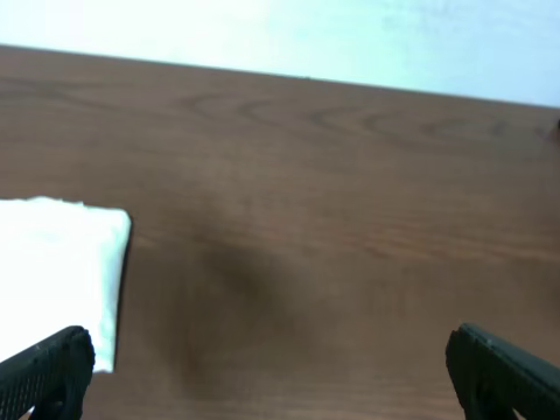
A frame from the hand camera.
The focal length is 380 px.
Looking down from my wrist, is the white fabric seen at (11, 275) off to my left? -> Yep.
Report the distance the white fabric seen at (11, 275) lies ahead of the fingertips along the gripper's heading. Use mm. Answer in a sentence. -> Along the gripper's pointing direction, the white fabric seen at (11, 275) lies ahead of the fingertips by 212mm.
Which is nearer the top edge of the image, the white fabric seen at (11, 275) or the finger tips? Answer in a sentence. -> The white fabric seen at (11, 275) is nearer the top of the image than the finger tips.
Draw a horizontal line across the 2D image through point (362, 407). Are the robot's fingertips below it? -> Nope.
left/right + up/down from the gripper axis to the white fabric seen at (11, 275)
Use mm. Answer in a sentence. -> To center the white fabric seen at (11, 275) on the tool axis, the gripper moves 240mm left and 133mm down.
